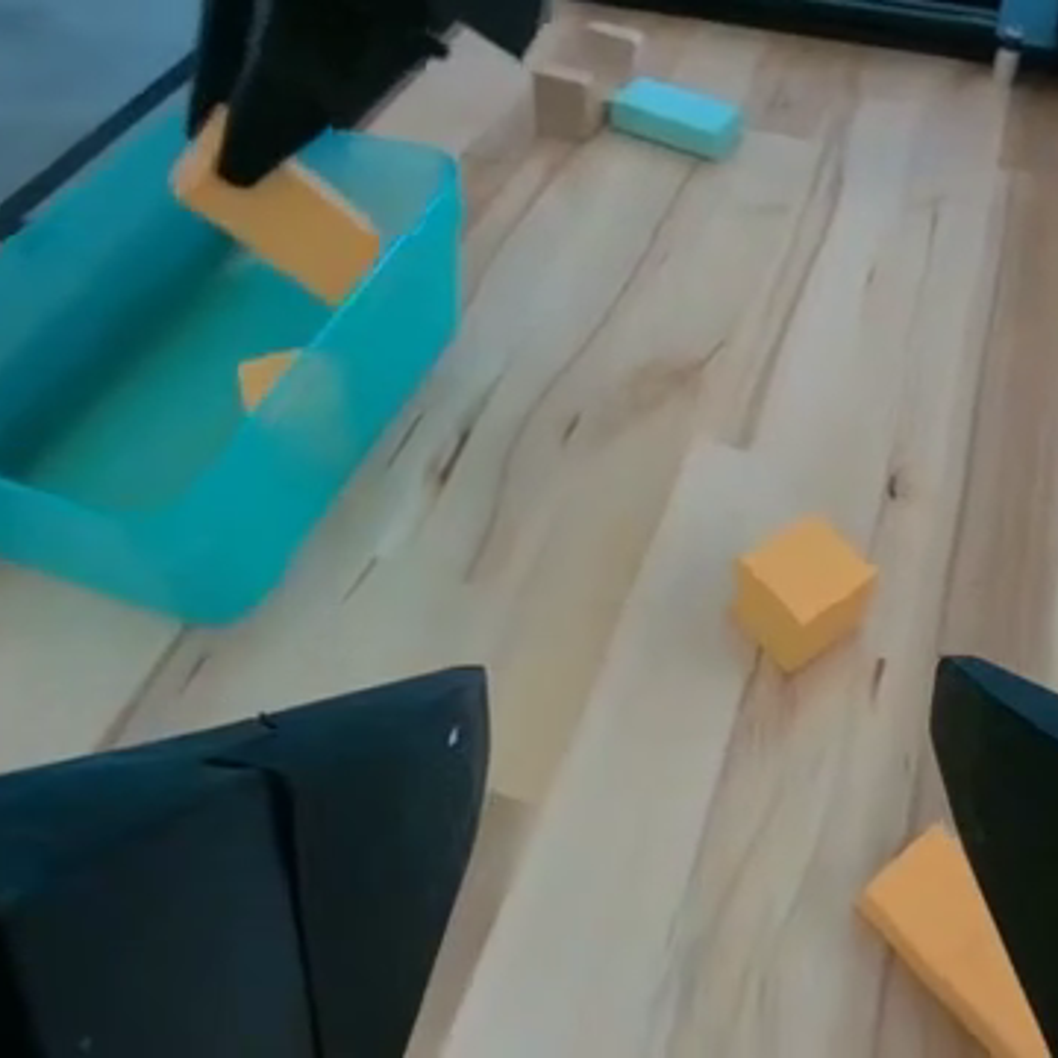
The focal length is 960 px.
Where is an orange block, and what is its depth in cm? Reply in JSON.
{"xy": [953, 927], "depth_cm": 23.5}
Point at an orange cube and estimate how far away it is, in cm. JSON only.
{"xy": [806, 583], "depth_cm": 27.9}
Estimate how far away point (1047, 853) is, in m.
0.083
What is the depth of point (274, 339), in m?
0.385
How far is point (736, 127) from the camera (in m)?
0.464
